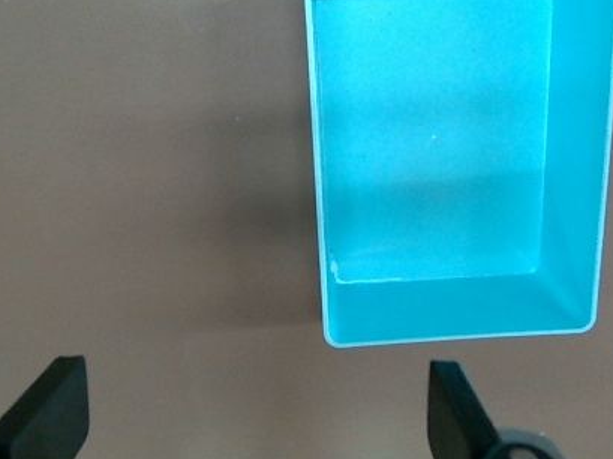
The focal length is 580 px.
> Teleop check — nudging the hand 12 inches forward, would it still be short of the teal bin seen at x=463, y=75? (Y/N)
Y
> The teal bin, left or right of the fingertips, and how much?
right 7 inches
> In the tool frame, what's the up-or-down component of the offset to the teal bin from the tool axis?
up 4 inches
